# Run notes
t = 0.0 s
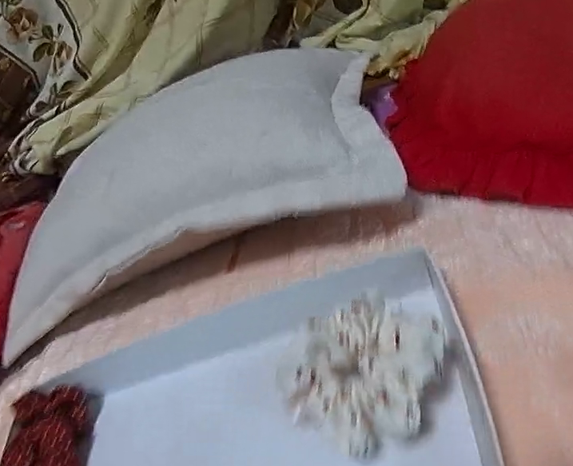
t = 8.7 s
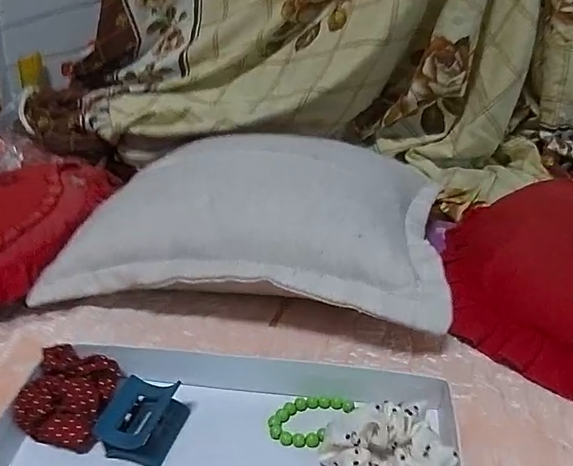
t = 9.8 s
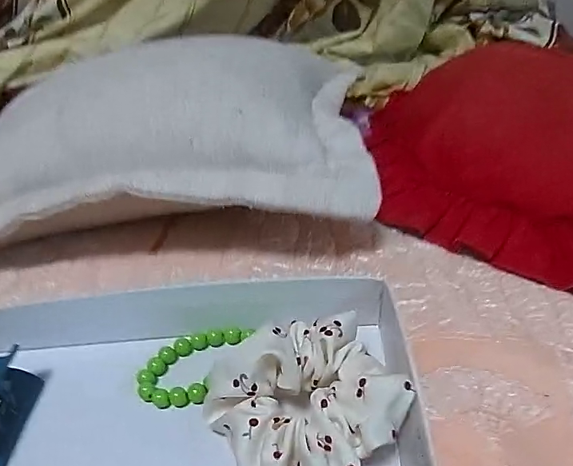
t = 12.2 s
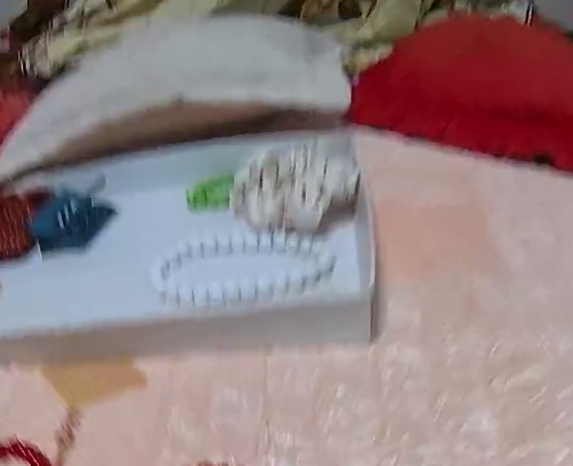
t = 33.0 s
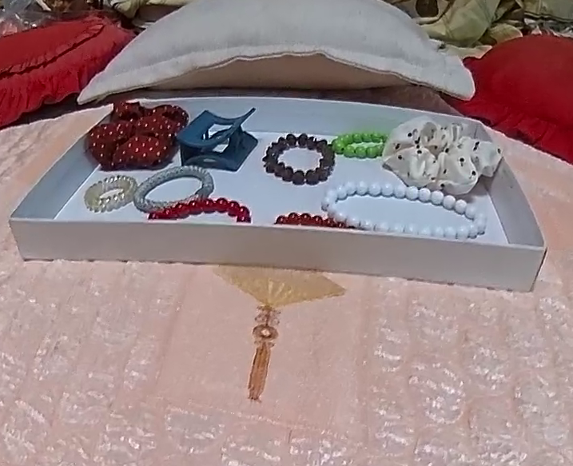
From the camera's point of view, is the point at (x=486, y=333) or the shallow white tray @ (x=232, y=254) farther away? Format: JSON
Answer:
{"value": "shallow white tray @ (x=232, y=254)"}
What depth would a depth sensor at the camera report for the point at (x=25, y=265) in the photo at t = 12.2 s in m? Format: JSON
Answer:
{"value_m": 0.359}
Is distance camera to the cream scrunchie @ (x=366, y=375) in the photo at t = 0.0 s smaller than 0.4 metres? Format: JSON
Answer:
{"value": true}
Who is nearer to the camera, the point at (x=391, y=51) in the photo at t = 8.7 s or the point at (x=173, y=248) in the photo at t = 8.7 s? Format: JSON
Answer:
{"value": "point at (x=173, y=248) in the photo at t = 8.7 s"}
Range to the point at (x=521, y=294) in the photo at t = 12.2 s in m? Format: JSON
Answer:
{"value_m": 0.259}
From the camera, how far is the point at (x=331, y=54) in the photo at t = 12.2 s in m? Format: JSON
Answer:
{"value_m": 0.627}
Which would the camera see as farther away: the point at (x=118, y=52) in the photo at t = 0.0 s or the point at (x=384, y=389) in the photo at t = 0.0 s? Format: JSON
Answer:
{"value": "point at (x=118, y=52) in the photo at t = 0.0 s"}
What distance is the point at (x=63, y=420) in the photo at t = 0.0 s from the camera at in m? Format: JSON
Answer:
{"value_m": 0.310}
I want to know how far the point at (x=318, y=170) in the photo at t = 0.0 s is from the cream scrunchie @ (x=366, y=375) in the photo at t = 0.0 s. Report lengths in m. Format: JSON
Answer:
{"value_m": 0.154}
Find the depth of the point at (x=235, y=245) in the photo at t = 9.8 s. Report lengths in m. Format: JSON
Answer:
{"value_m": 0.346}
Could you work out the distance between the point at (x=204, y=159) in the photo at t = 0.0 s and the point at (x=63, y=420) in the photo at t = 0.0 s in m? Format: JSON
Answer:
{"value_m": 0.216}
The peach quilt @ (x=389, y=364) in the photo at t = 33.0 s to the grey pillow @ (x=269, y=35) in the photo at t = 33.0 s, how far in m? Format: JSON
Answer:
{"value_m": 0.393}
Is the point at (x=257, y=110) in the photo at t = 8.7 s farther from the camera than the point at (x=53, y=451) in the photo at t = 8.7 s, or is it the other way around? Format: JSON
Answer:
{"value": "point at (x=257, y=110) in the photo at t = 8.7 s"}
